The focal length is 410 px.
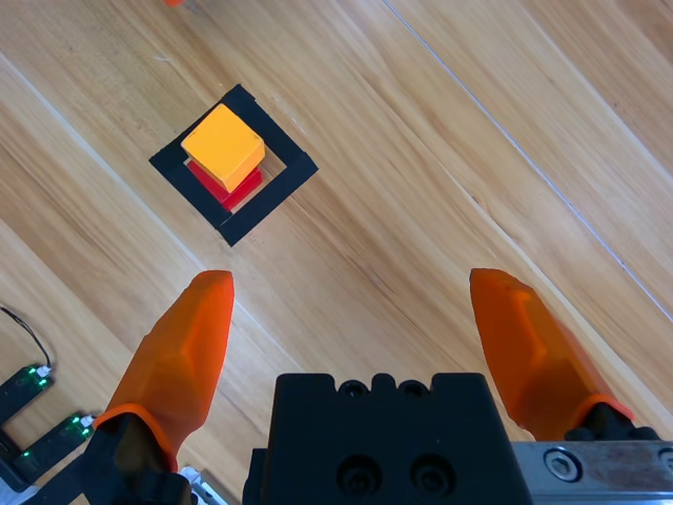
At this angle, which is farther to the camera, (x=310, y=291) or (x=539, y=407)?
(x=310, y=291)

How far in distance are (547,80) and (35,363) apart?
20.42 inches

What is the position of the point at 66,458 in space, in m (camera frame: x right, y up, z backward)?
(-0.215, -0.157, -0.325)

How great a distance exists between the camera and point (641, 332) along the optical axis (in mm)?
392

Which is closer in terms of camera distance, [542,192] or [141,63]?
[141,63]

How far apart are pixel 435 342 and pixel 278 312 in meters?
0.143

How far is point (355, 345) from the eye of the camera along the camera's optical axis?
1.183 feet

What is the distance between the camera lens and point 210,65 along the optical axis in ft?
1.173

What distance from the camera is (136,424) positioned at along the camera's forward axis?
83 mm

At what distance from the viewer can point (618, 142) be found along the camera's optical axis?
398mm

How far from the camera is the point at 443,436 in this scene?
0.071m

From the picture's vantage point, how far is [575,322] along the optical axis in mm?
385

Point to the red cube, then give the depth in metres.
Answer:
(244, 188), 0.331 metres

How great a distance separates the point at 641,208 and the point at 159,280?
45.5 cm

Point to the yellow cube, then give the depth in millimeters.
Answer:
[222, 145], 275 millimeters

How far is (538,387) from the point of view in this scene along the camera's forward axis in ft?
0.344

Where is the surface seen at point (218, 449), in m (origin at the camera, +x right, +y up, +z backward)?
(-0.099, -0.158, -0.343)

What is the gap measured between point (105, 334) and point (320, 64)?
0.972 ft

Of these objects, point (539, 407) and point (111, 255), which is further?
point (111, 255)
